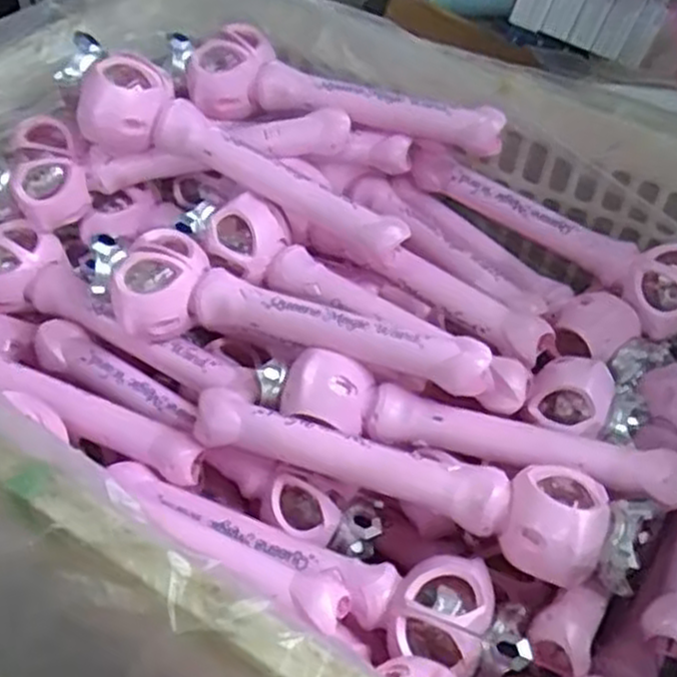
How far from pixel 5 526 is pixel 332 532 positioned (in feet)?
0.929

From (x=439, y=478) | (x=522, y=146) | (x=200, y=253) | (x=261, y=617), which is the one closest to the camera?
(x=261, y=617)

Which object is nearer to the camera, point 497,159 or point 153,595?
point 153,595

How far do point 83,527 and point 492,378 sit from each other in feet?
1.189

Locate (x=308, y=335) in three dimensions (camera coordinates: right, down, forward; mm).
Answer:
(-26, -3, 686)

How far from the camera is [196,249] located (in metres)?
0.710

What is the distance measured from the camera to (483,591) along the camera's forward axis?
23.55 inches

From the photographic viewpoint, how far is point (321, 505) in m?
0.671

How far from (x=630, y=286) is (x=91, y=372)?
524 millimetres

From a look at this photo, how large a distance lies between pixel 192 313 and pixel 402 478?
244 mm

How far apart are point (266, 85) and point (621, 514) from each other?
0.542 m

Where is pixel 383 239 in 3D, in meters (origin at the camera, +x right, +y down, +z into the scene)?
(0.042, -0.092, 0.725)

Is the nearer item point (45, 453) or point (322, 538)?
point (45, 453)

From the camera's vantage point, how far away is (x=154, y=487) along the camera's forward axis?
66.7 centimetres

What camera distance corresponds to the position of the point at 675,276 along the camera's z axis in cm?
75.6

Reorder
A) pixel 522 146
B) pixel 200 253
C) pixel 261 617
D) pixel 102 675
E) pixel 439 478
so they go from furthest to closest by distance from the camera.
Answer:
pixel 522 146 > pixel 200 253 > pixel 439 478 > pixel 102 675 > pixel 261 617

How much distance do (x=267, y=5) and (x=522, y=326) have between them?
0.467 m

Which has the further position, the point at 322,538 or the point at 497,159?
the point at 497,159

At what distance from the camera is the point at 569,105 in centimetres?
78.6

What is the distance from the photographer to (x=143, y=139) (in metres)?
0.740

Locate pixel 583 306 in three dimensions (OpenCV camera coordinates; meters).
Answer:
(0.235, -0.031, 0.752)

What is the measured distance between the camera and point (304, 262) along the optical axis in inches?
28.56

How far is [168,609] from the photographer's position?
0.403m
